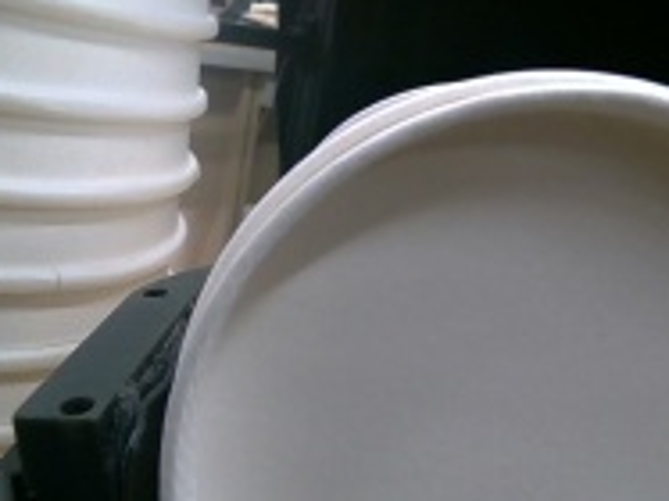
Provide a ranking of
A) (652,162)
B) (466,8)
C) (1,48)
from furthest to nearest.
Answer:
(466,8)
(1,48)
(652,162)

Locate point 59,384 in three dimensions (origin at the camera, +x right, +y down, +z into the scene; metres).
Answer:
(-0.026, 0.013, 0.076)

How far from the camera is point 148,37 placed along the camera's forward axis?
133mm

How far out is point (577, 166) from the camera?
0.073m

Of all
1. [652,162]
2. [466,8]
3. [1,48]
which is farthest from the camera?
[466,8]

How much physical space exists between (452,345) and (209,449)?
0.086 ft

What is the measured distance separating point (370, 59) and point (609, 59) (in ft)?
1.702

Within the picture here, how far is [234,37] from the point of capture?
65.98 inches

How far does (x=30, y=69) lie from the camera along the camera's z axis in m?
0.121

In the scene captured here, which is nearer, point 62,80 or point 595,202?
point 595,202

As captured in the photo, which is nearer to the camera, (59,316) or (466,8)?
(59,316)

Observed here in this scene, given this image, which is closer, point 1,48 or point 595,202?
point 595,202

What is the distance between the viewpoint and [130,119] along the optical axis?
133 millimetres

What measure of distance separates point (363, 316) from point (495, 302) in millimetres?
13

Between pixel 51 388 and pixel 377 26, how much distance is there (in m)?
1.574

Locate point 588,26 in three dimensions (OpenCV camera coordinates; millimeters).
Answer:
(419, -366, 1263)

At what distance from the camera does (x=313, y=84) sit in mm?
1649

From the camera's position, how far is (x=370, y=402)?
77mm

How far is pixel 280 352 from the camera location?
0.077 m

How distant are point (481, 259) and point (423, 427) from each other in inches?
0.70

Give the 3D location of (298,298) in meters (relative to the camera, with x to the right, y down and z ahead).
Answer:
(-0.003, 0.005, 0.077)

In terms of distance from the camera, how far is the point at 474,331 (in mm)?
76

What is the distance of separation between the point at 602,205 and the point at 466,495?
0.105 ft
